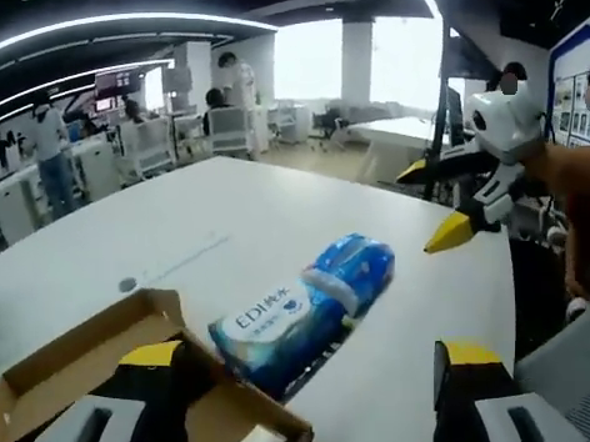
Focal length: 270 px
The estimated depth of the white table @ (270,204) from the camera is 69 cm.
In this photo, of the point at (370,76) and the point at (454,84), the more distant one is the point at (370,76).
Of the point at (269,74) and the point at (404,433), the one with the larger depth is the point at (269,74).
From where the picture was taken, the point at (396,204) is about 69 cm away.
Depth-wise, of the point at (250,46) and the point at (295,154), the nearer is the point at (295,154).
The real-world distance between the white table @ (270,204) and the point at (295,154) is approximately 367 cm.
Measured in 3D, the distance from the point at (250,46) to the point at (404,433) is 680 cm.
